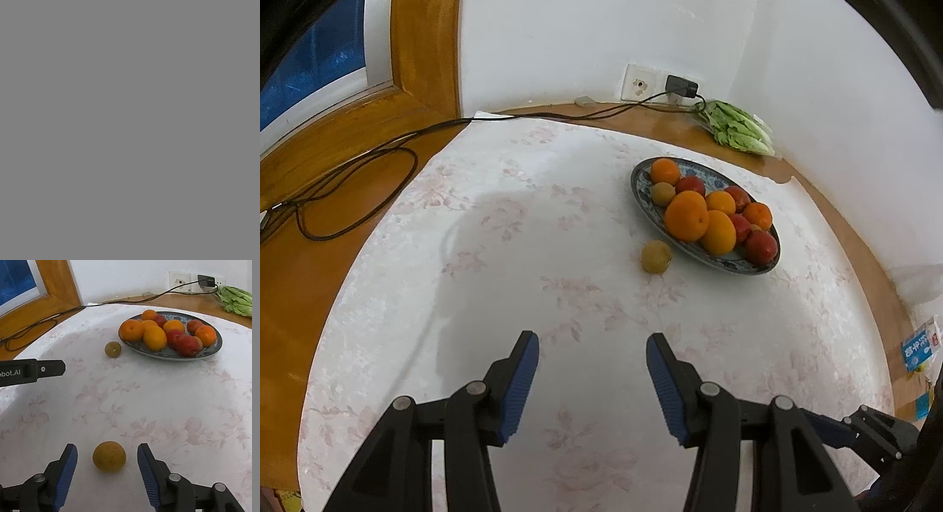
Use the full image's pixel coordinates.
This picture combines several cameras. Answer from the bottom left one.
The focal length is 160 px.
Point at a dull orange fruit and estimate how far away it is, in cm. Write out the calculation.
Position in the image: (109, 456)
Edges: (92, 457), (126, 457)
Span in pixels = 126 - 92 = 34 px
Real span: about 2.8 cm
Depth = focal length * real span / span in pixels = 160 * 2.8 / 34 = 13.2 cm
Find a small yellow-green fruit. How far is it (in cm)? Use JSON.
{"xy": [112, 349], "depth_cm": 22.1}
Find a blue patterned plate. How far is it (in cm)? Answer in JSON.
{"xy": [214, 348], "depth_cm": 18.7}
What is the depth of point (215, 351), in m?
0.177
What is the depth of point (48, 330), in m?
0.398
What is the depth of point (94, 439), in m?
0.156
